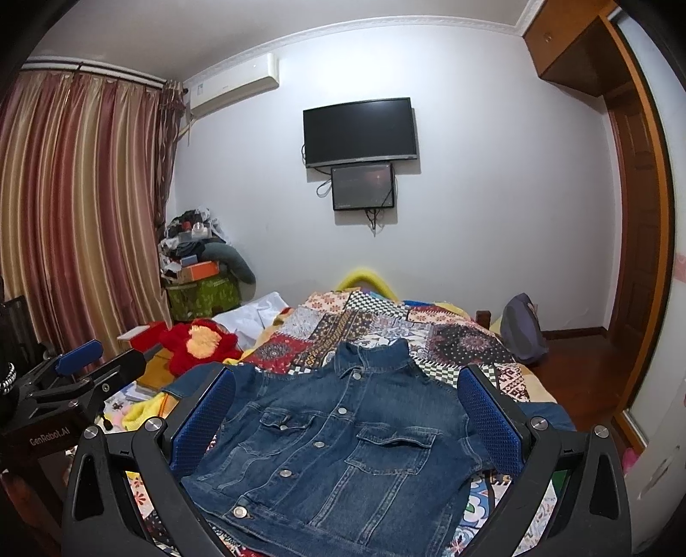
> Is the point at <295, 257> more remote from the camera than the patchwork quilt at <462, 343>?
Yep
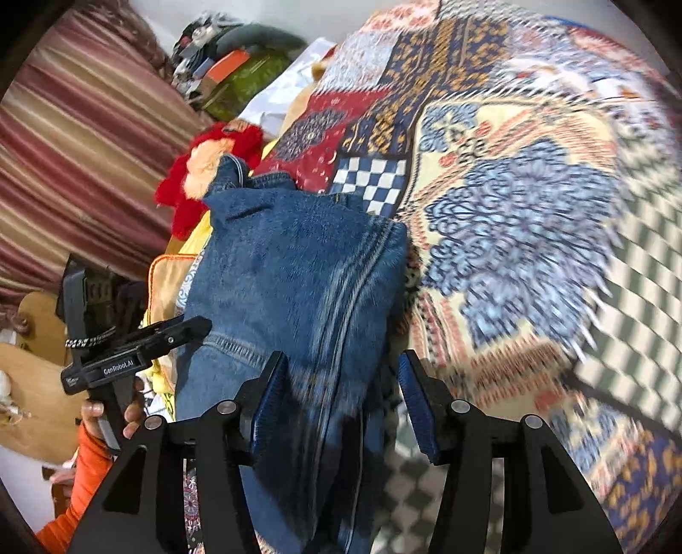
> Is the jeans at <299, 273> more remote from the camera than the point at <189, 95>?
Nope
